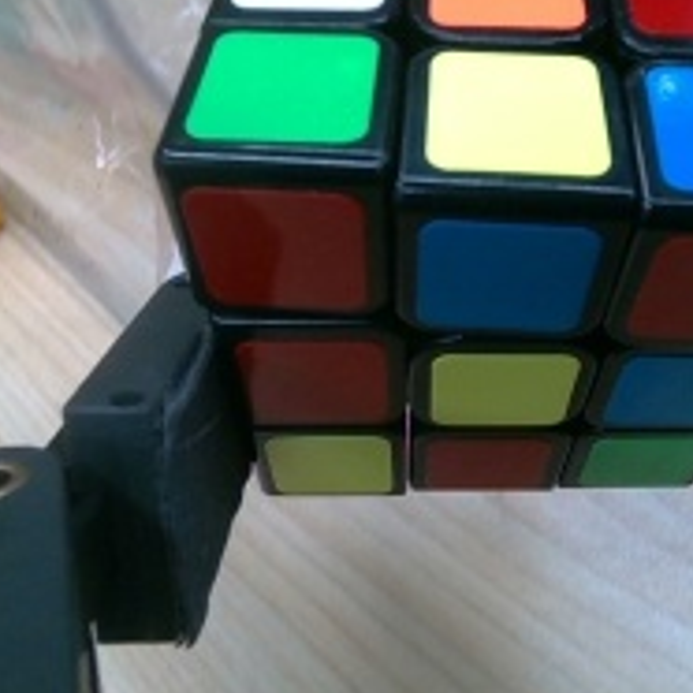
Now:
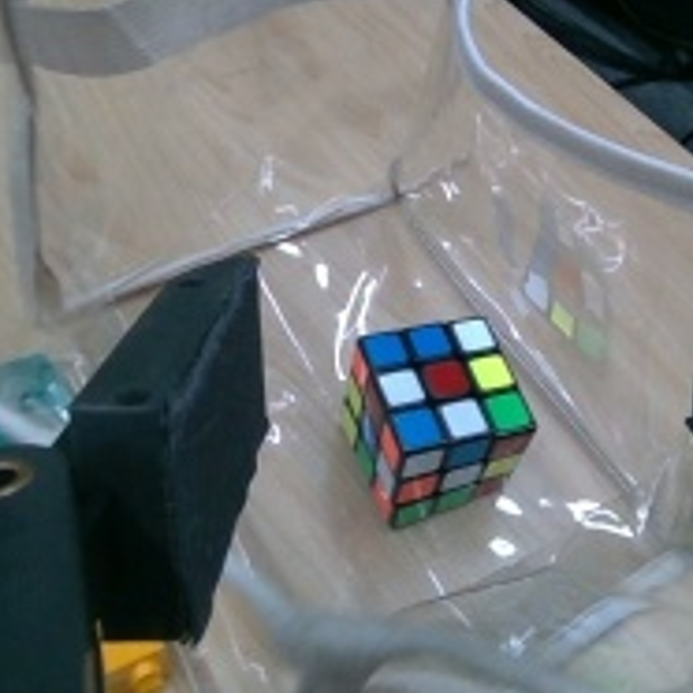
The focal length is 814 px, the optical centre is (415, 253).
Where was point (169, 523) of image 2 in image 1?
on the gripper
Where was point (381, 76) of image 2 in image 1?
out of view
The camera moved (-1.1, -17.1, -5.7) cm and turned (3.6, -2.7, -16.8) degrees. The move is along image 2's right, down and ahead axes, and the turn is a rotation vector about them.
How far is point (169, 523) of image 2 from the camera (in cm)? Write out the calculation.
Same point in image 1: it moves with the camera, so can't triangulate
Depth by eye ≈ 6.7 cm
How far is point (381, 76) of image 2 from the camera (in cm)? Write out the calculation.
Same point in image 1: out of view, so can't triangulate
Depth by eye ≈ 53.2 cm
